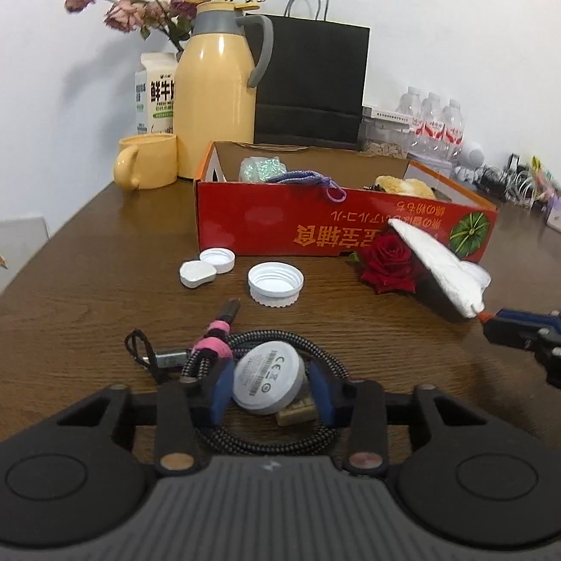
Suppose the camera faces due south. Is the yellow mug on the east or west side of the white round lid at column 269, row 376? east
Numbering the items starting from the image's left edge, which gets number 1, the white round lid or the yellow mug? the yellow mug
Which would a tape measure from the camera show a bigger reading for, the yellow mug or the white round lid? the yellow mug
